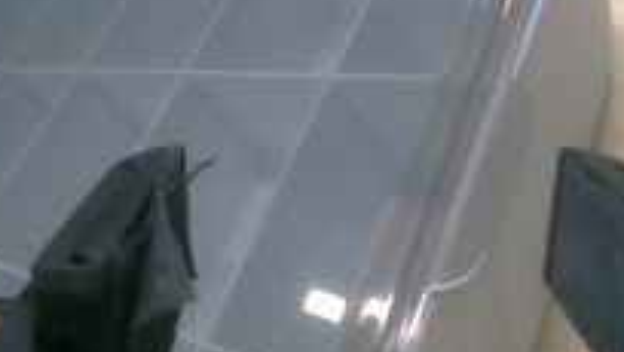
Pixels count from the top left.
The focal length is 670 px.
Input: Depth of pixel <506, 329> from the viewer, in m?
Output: I'd estimate 0.153 meters.
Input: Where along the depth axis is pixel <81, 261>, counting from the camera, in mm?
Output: 69 millimeters from the camera.
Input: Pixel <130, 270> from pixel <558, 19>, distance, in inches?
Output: Roughly 4.6 inches in a straight line.
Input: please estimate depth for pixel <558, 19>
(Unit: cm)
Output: 15.0 centimeters.
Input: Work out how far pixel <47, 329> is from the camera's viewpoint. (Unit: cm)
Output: Depth: 6.8 centimeters.
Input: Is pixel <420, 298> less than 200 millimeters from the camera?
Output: Yes.
